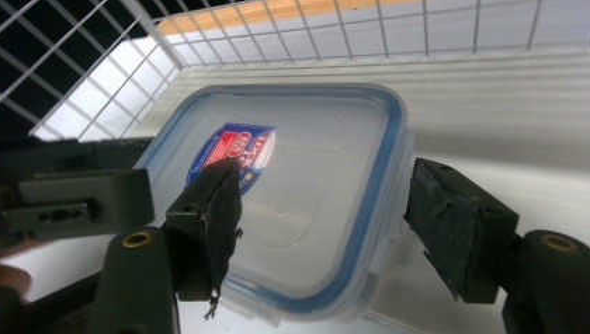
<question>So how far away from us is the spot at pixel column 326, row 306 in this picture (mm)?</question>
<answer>81 mm</answer>
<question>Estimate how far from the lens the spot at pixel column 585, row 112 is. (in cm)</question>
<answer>13.5 cm</answer>
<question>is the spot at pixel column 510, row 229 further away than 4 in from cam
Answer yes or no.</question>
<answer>No</answer>
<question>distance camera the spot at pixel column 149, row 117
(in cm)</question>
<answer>28.1 cm</answer>
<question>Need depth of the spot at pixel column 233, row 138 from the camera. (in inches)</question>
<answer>5.3 in</answer>
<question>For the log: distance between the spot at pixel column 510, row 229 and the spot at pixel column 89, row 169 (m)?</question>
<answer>0.193 m</answer>
